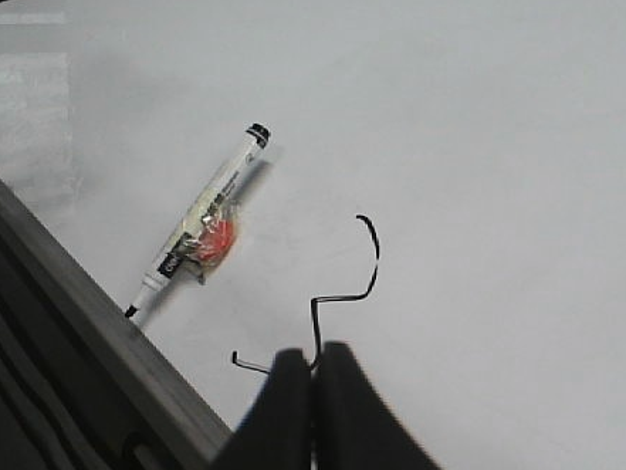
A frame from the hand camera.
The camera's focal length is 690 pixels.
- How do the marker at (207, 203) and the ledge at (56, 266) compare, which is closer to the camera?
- Measured from the camera, the closer of the marker at (207, 203) and the ledge at (56, 266) is the marker.
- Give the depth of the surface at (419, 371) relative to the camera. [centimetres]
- From where the picture was taken, the surface at (419, 371) is about 31.8 centimetres away.
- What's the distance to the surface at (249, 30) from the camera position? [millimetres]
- The distance between the lens and the surface at (249, 30) is 541 millimetres.
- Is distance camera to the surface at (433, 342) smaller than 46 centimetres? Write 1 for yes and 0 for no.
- 1
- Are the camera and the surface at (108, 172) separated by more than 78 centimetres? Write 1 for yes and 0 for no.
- 0
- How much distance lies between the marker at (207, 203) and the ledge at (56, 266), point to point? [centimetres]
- A straight line from the marker at (207, 203) to the ledge at (56, 266) would be 14.2 centimetres long.
